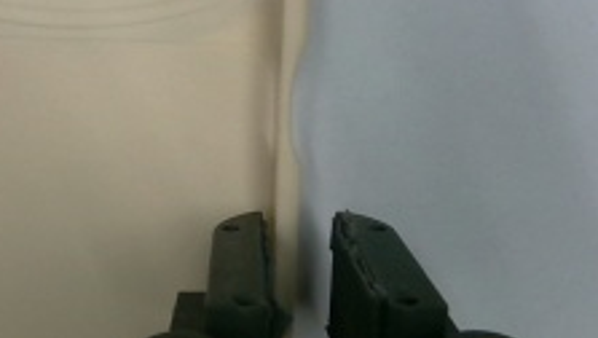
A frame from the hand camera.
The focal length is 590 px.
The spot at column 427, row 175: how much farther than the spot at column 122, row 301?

28 mm.

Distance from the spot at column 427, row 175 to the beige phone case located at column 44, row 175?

72 mm.

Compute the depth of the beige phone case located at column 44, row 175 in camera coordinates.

86 mm.

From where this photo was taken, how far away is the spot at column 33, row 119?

85 mm.

